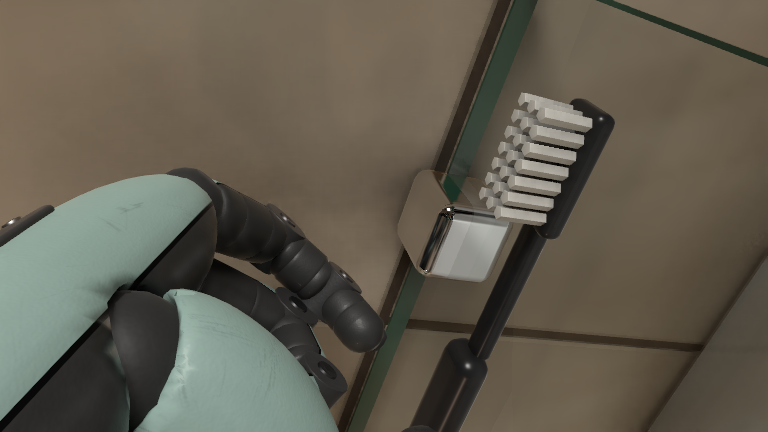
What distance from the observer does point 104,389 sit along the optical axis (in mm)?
65

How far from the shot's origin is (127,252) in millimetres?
82

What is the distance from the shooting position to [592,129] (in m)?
0.116

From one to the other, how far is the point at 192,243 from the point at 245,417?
0.032m

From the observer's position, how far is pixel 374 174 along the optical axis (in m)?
0.178

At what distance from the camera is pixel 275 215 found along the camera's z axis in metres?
0.148

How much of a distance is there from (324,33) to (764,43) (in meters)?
0.137

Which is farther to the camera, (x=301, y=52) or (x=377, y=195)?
(x=377, y=195)

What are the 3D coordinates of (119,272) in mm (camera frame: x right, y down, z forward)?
(-34, 7, 78)

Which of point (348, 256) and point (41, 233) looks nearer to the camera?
point (41, 233)

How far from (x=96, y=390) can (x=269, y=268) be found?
0.091 m

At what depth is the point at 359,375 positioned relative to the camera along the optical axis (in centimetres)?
21.9

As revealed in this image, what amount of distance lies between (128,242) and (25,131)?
0.280 feet

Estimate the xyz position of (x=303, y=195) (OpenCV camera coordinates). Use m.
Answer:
(-0.023, -0.006, 0.176)

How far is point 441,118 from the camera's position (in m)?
0.174

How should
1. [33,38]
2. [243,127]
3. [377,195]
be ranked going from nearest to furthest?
[33,38] → [243,127] → [377,195]

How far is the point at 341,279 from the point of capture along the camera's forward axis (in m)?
0.156

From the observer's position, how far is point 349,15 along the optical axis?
153 mm

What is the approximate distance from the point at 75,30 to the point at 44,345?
0.333ft

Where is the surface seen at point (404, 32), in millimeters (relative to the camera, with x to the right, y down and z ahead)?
(5, -48, 159)

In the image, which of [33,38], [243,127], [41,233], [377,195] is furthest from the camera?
[377,195]

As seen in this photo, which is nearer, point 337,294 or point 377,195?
point 337,294

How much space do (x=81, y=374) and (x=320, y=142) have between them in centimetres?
11.2
